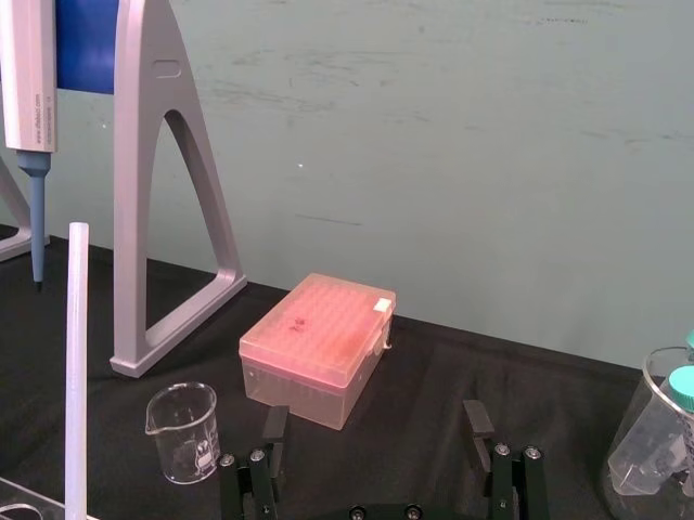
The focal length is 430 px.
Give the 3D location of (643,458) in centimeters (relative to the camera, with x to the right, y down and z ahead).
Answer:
(16.1, 10.6, 23.3)

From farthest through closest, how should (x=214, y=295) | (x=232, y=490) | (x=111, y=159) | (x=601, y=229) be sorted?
(x=111, y=159) > (x=601, y=229) > (x=214, y=295) > (x=232, y=490)

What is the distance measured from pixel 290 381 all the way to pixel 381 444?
0.248ft

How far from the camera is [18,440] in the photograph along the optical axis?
0.910 ft

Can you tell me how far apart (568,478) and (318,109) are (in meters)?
0.561

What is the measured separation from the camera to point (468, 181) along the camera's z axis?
621mm

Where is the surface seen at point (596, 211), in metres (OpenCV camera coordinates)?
(0.338, -0.076, 0.583)

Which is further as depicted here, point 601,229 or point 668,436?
point 601,229

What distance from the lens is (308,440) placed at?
29.1 cm

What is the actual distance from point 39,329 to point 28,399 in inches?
3.63

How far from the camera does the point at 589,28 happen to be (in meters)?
0.503

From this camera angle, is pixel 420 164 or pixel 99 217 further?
pixel 99 217

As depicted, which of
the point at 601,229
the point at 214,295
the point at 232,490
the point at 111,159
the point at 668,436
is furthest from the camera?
the point at 111,159

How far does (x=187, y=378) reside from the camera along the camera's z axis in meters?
0.337

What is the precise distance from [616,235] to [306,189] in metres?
0.466

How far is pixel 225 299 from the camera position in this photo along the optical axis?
0.430 meters

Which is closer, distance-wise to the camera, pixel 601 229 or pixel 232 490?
pixel 232 490

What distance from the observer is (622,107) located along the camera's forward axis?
52.4cm

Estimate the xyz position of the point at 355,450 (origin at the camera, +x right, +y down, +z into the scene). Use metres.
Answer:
(0.003, 0.123, 0.286)

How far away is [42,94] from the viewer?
29.2cm

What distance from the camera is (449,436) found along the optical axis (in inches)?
11.85

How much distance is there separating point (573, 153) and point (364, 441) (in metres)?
0.477

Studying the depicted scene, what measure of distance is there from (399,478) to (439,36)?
0.528 metres
